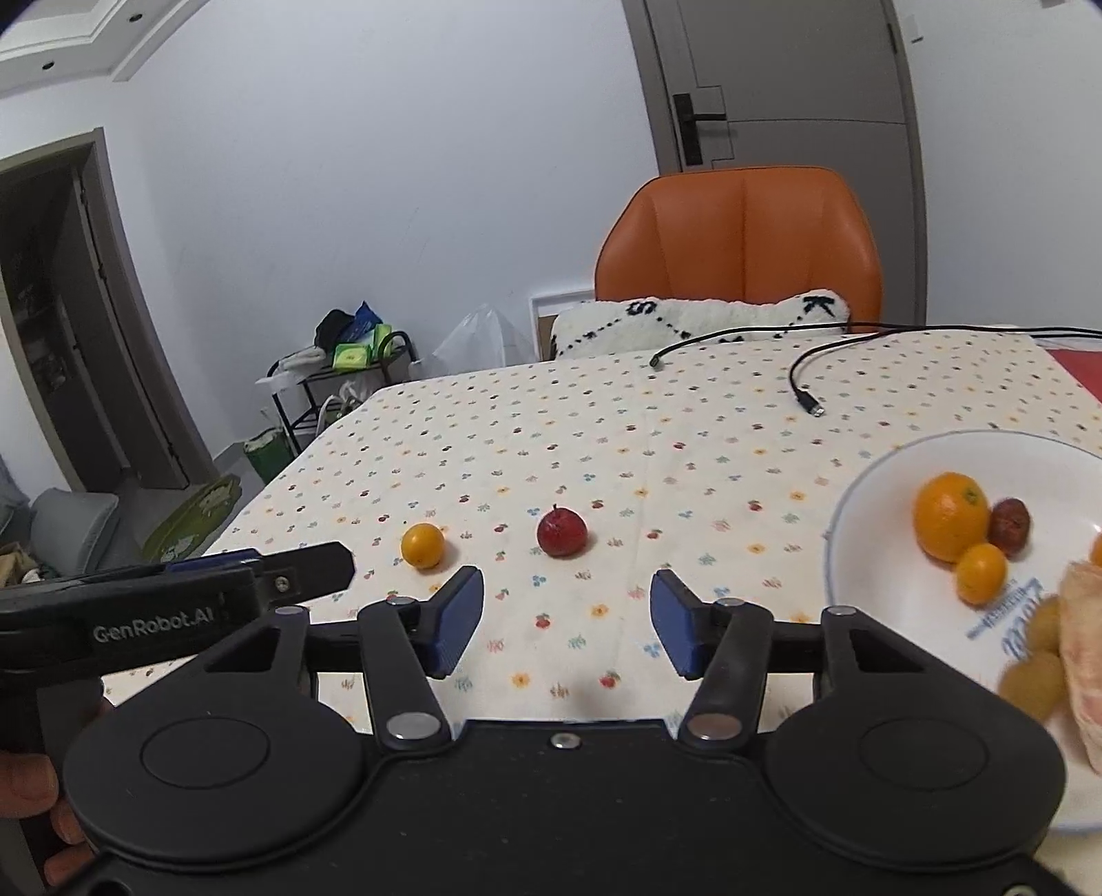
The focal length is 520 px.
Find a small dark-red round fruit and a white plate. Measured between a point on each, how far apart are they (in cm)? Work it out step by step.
Small dark-red round fruit: pixel (560, 533), depth: about 25.4 cm
White plate: pixel (878, 571), depth: about 17.9 cm
Gap in the image plane: about 13.1 cm
Depth gap = 25.4 - 17.9 = 7.5 cm
Distance = sqrt(gap in the image plane^2 + depth gap^2) = sqrt(13.1^2 + 7.5^2) = 15.1 cm
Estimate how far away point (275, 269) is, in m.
1.83
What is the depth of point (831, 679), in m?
0.06
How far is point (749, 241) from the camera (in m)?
0.76
